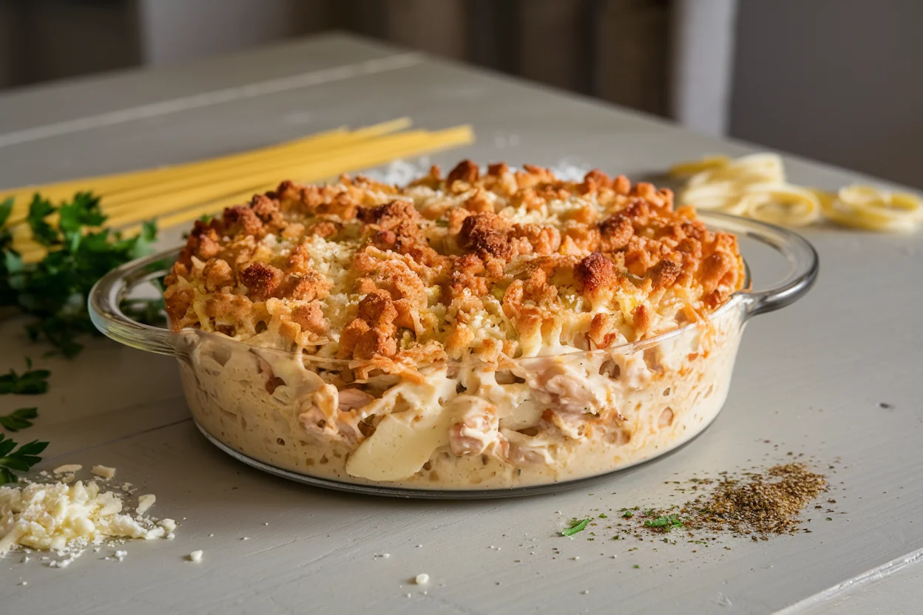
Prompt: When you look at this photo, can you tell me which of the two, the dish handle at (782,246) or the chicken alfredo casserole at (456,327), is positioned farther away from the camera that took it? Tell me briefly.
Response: The dish handle is farther.

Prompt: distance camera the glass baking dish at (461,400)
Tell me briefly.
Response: Its depth is about 0.705 metres.

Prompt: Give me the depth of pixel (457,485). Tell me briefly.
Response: Close to 0.733 metres.

